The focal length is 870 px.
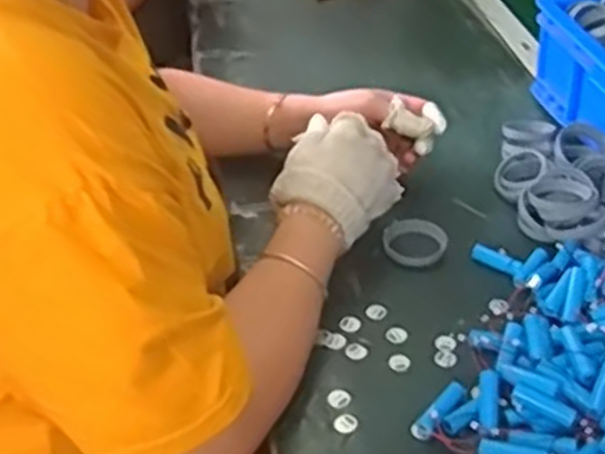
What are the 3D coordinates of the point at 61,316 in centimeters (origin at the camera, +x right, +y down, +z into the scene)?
(-13.9, 5.3, 53.3)

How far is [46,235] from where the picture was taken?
507 millimetres

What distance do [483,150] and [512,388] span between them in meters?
0.361

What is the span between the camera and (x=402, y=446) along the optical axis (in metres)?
0.623

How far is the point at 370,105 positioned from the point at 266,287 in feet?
0.859

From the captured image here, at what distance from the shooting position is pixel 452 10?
121.8 cm

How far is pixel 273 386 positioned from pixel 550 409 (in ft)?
0.670

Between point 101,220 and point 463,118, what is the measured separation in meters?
0.570

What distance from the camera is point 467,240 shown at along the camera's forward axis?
0.820 m

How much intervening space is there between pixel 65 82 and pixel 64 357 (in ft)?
0.545

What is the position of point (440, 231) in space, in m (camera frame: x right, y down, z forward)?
(0.132, 0.005, 0.805)

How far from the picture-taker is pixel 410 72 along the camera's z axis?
1095 mm

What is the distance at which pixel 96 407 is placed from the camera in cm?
56.2

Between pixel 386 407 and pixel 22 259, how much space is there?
28.8cm

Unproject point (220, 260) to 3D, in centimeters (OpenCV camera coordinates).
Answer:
(-6.3, 2.7, 70.9)

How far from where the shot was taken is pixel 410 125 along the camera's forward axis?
835mm

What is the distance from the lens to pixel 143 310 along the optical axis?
52.7 centimetres

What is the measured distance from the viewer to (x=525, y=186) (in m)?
0.834
